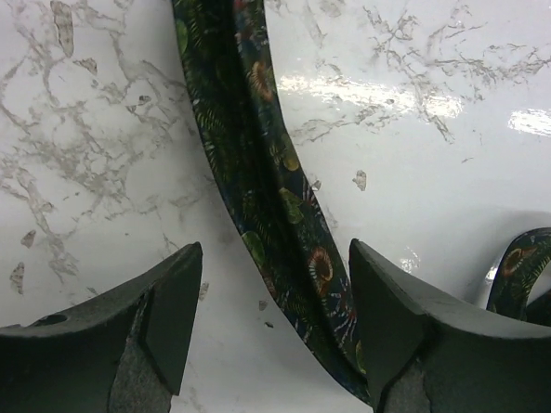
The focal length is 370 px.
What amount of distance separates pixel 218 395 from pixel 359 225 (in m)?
0.121

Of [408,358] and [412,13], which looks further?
[412,13]

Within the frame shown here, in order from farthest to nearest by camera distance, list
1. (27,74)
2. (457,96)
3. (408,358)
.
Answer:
1. (457,96)
2. (27,74)
3. (408,358)

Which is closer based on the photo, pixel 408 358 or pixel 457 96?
pixel 408 358

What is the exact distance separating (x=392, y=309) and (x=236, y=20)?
145 mm

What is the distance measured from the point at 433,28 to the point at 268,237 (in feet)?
0.472

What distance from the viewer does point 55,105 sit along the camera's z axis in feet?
0.590

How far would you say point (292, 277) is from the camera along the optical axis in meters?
0.182

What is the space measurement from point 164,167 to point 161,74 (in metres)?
0.047

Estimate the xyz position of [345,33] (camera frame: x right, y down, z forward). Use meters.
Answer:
(0.037, -0.091, 0.191)

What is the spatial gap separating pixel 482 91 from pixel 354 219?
0.335 ft

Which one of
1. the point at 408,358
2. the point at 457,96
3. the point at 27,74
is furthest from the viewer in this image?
the point at 457,96

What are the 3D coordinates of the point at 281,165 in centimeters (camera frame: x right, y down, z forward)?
(0.3, -2.0, 17.6)

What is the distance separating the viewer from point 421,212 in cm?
20.3

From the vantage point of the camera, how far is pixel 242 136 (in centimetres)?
17.8

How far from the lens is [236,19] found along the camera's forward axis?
0.170 meters

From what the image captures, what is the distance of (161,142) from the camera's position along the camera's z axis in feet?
0.611

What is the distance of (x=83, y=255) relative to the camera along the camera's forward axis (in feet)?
0.612

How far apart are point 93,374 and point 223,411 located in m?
0.162

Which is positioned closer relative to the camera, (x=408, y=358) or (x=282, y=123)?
(x=408, y=358)

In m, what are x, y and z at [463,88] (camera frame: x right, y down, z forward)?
(0.104, -0.066, 0.200)

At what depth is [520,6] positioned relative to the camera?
19.9 cm

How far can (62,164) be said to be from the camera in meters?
0.182
